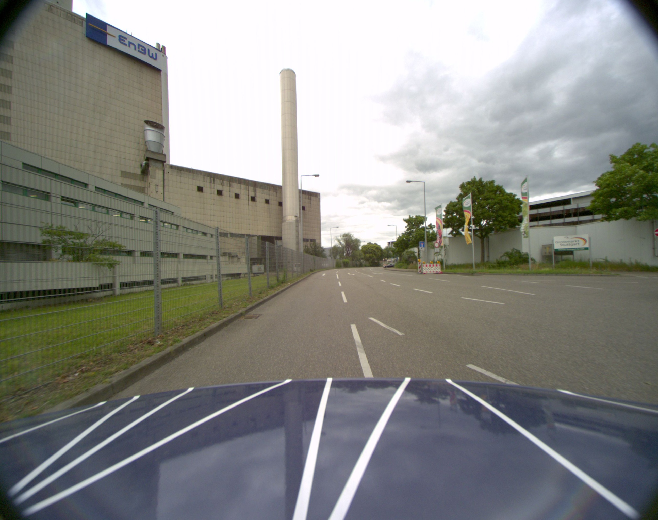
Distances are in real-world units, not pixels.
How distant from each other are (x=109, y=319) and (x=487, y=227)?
30.8m

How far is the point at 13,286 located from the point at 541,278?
3141cm

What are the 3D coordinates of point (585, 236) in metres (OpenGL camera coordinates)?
(21.33, 2.19, -19.30)

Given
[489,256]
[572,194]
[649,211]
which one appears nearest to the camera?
[649,211]

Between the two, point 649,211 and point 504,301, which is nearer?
point 504,301

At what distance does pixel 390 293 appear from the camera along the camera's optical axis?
1090 cm

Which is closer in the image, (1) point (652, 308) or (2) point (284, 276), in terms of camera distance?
(1) point (652, 308)

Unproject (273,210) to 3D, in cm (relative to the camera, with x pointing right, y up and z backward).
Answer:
(-1896, 1726, -7718)

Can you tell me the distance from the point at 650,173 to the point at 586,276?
1198cm

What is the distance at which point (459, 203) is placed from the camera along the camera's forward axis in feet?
94.1

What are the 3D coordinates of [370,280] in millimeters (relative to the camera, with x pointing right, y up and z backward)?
(3071, -1412, -17802)

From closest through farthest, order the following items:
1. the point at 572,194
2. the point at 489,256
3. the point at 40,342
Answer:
the point at 40,342
the point at 489,256
the point at 572,194

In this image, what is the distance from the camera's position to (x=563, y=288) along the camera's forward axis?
10698 millimetres

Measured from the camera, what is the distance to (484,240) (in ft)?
91.7

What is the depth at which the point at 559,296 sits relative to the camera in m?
8.76

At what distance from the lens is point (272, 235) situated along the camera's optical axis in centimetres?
7682

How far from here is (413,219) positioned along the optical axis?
42.9m

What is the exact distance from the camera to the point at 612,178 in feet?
56.8

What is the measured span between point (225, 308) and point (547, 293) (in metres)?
12.4

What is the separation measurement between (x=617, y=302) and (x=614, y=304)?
0.39 m

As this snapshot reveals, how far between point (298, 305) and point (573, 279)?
56.5 ft

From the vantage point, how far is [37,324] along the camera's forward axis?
281 inches

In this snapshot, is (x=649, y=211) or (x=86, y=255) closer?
(x=86, y=255)
